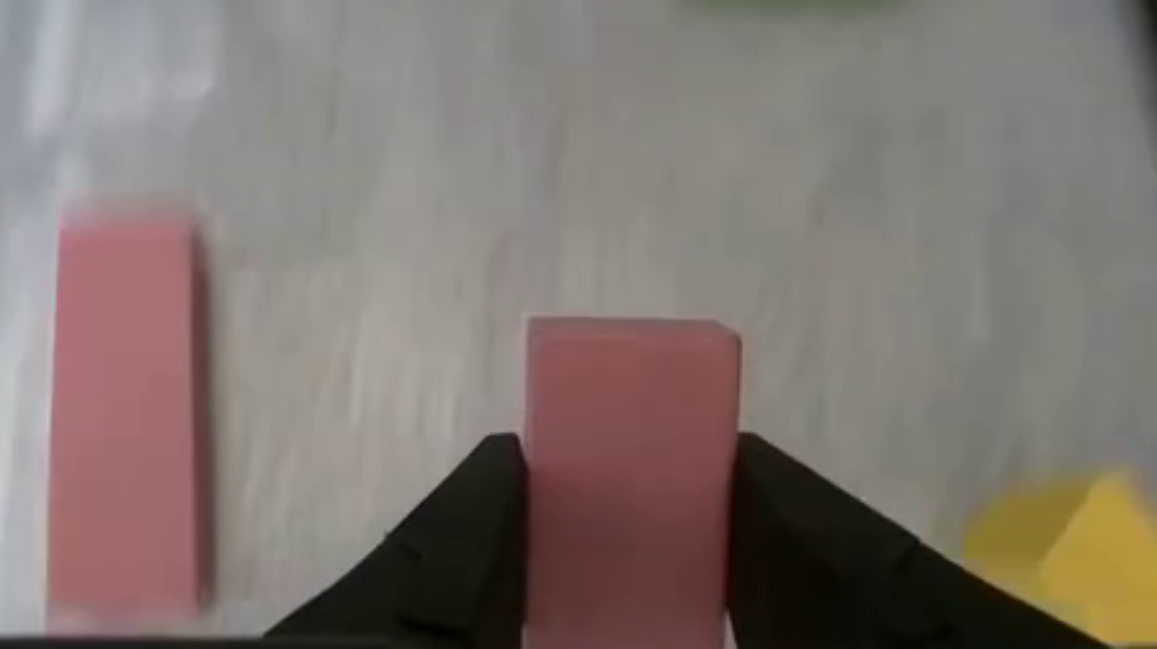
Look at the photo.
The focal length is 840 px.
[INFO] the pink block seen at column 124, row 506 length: 7.4 centimetres.
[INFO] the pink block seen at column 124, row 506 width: 2.5 centimetres.
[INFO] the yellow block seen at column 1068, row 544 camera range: 17.1 centimetres.
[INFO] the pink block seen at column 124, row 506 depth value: 14.6 centimetres.
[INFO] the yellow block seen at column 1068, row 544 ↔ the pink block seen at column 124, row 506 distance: 18.5 centimetres.
